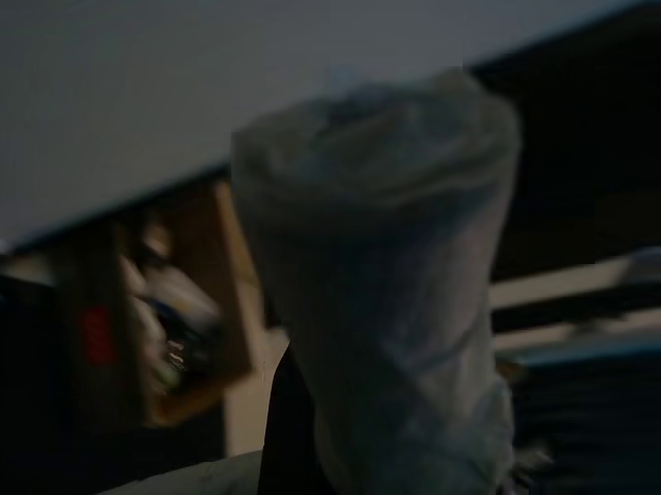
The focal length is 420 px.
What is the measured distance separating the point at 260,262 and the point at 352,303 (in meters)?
0.025

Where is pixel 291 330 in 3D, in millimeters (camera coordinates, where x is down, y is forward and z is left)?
(14, 70, 7)

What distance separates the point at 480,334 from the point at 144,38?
33.3 cm

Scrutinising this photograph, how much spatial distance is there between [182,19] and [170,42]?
24 millimetres

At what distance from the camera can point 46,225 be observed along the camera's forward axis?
1.801 feet

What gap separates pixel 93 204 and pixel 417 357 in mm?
545

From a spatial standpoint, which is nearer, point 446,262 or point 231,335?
point 446,262

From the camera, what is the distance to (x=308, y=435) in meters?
0.082

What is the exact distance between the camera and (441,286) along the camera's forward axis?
6.1 cm

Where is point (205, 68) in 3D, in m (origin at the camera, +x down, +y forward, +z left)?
(-0.144, 0.337, 0.102)

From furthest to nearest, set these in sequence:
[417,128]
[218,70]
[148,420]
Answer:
1. [148,420]
2. [218,70]
3. [417,128]

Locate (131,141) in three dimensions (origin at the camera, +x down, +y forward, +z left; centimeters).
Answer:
(-10.4, 41.1, 19.6)

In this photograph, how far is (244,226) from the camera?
0.083 metres

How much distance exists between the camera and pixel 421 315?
6.2cm

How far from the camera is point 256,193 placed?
3.04 inches

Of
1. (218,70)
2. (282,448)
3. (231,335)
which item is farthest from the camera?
(231,335)

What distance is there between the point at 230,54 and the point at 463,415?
329mm

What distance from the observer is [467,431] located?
70 mm

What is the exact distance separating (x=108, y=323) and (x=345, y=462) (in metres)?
0.679

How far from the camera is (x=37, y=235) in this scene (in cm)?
56.7

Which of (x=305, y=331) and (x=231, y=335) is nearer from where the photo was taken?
(x=305, y=331)

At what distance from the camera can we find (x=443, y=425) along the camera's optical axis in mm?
68
